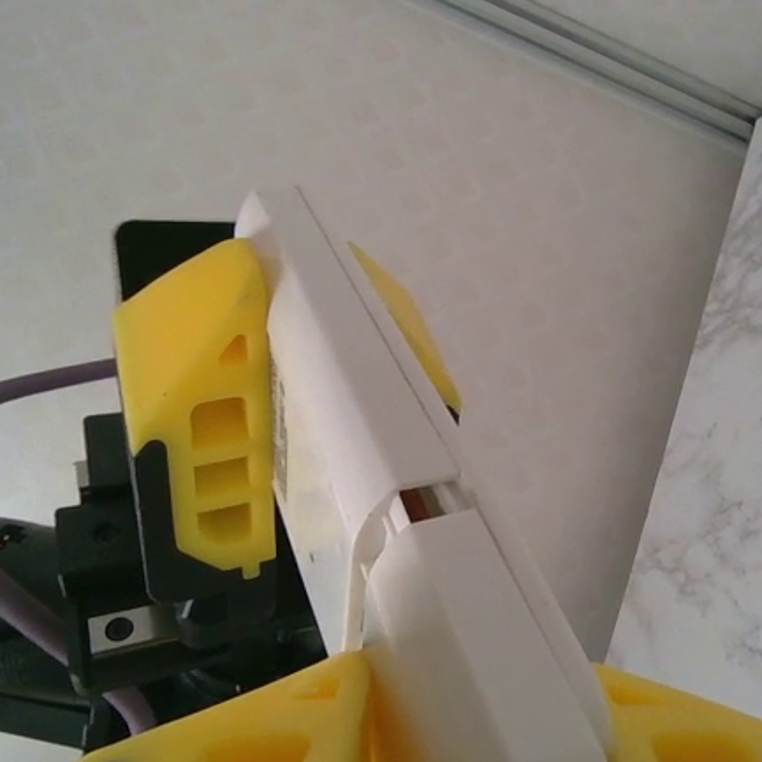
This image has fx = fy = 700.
Q: In the wrist camera image, what side-to-side and up-down translation aligns the tool tip with the battery cover at (474, 688)?
Options: left: 0.00 meters, then up: 0.02 meters | left: 0.00 meters, then down: 0.02 meters
A: left: 0.00 meters, then up: 0.02 meters
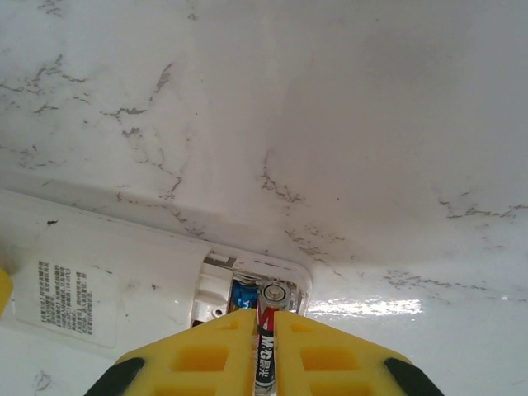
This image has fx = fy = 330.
Q: In the wrist camera image, what side-to-side and up-down translation aligns the tool tip with the flat white plastic remote control at (123, 272)?
Options: right: 0.05 meters, then up: 0.01 meters | left: 0.05 meters, then up: 0.01 meters
A: left: 0.05 meters, then up: 0.01 meters
